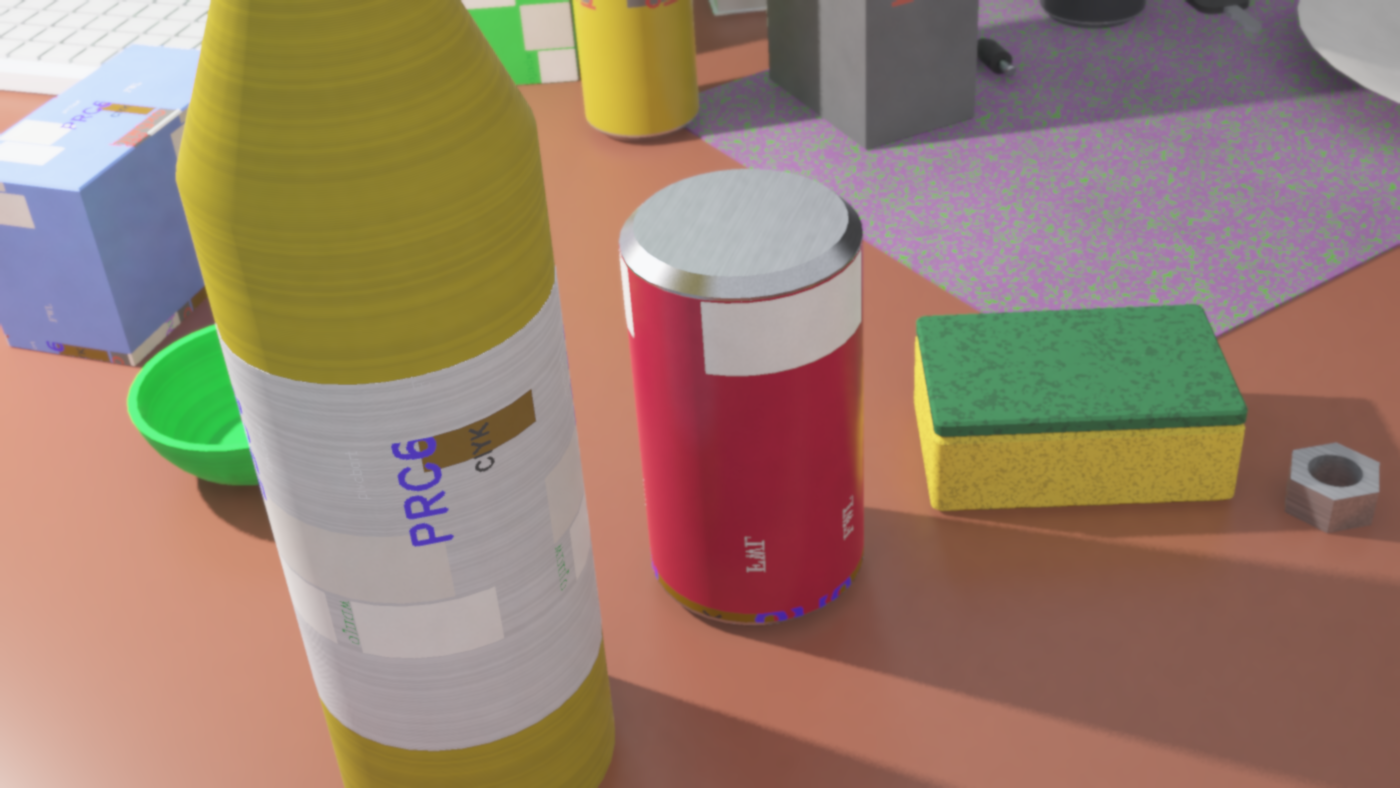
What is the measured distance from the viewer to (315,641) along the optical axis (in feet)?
1.30

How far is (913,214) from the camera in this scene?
26.67 inches

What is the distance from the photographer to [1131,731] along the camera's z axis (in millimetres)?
444

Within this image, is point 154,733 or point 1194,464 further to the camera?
point 1194,464

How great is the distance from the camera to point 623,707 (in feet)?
1.52

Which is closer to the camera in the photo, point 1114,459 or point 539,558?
point 539,558

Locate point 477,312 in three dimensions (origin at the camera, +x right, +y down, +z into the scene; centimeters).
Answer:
(-4.6, -1.7, 33.7)

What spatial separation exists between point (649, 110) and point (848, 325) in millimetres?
322

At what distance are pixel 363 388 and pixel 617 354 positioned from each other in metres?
0.28

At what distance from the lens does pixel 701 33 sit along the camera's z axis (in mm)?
846

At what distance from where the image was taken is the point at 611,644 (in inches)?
19.04

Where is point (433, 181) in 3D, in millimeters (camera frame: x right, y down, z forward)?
(-52, -42, 319)

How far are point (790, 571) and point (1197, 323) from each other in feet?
0.56

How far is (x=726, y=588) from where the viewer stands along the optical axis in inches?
18.66

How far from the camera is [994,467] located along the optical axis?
511 millimetres

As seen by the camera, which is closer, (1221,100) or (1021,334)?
(1021,334)

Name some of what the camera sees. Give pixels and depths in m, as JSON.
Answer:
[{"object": "sponge", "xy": [1076, 408], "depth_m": 0.504}, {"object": "nut", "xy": [1332, 487], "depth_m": 0.501}]

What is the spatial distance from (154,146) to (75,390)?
0.10 meters
